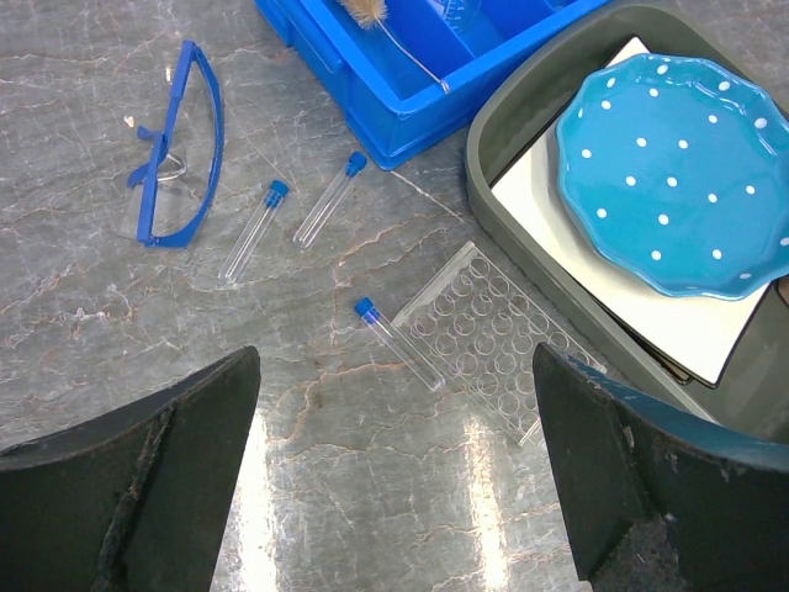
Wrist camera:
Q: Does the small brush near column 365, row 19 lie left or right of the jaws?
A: Left.
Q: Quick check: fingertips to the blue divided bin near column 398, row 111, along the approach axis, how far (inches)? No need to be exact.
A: 8 inches.
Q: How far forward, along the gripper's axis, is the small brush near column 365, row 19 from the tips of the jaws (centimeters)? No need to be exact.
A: 31 centimeters.
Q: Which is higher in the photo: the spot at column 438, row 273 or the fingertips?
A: The spot at column 438, row 273.
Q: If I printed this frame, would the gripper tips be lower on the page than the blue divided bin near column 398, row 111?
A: Yes.
